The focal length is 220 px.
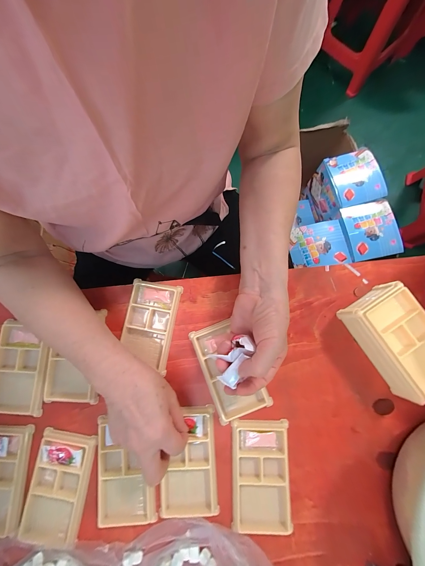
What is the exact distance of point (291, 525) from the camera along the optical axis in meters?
0.297

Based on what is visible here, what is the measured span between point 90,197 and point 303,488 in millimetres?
465

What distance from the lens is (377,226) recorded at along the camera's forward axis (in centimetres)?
64.0

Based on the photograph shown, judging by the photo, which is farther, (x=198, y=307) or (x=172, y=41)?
(x=198, y=307)

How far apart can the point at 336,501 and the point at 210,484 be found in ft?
0.563

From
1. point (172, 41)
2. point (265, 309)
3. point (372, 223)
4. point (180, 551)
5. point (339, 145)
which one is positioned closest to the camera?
point (172, 41)

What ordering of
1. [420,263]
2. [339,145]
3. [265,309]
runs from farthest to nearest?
[339,145], [420,263], [265,309]

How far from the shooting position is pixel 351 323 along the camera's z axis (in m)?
0.321

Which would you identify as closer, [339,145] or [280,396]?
[280,396]

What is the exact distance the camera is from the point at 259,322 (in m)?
0.254

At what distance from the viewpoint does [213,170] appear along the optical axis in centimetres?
26.6

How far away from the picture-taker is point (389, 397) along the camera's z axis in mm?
326

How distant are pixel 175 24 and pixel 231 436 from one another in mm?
436

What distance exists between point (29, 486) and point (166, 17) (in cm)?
53.5

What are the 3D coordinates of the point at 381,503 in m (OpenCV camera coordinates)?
(0.228, 0.299, 0.298)

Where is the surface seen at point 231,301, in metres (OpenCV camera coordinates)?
(0.030, 0.030, 0.351)

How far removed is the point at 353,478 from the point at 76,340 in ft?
1.349

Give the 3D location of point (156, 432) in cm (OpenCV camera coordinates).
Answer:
(-6.2, 16.6, 24.4)

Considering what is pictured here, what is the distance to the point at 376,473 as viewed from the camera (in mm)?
308

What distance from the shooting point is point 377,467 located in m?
0.309

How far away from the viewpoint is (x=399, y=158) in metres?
1.122

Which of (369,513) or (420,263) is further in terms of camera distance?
(420,263)

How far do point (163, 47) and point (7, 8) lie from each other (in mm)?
84
